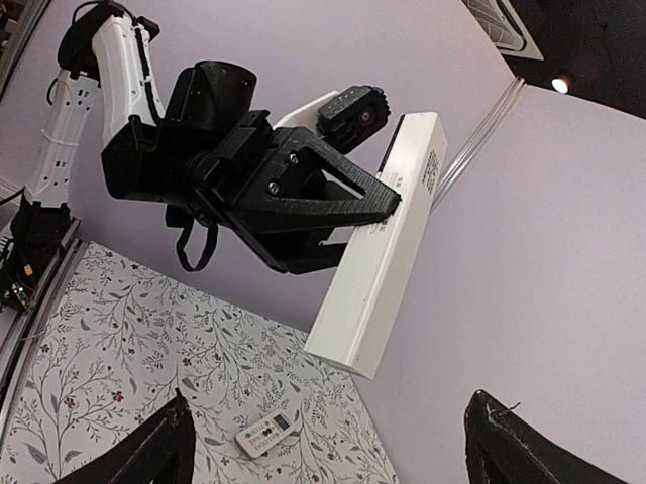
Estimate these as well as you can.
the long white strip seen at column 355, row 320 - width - 3.1 cm.
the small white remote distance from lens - 48.8 cm.
